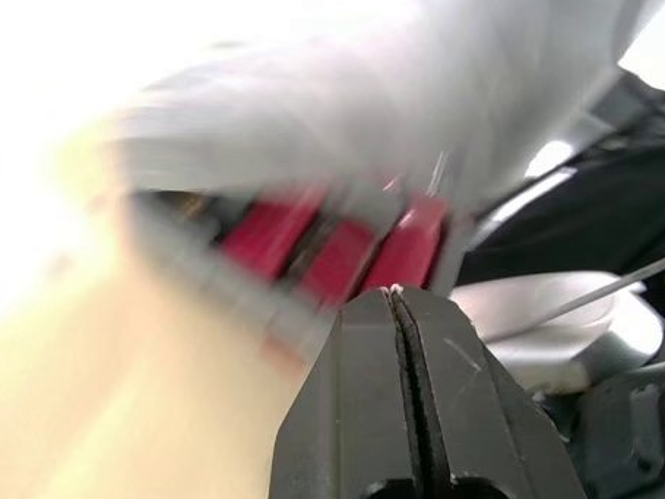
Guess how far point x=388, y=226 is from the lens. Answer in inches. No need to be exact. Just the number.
8

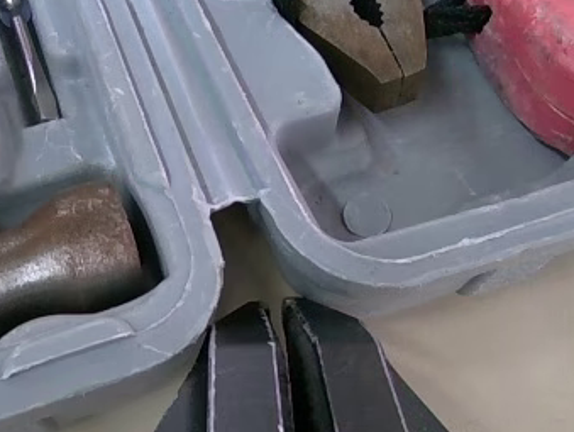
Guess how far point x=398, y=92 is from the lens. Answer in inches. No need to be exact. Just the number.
4

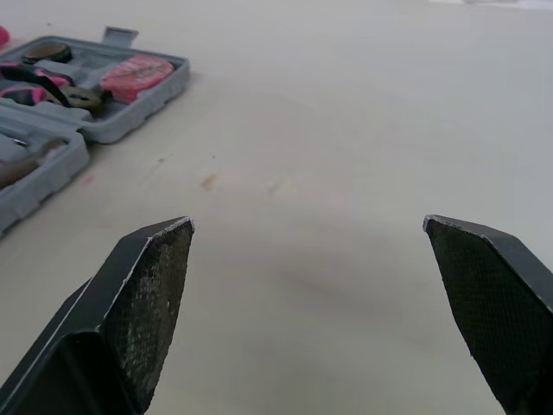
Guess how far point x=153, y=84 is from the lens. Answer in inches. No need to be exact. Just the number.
11

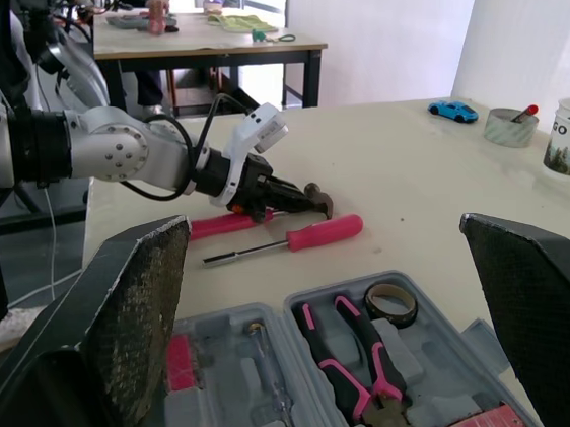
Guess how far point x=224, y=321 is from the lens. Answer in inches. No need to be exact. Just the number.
12

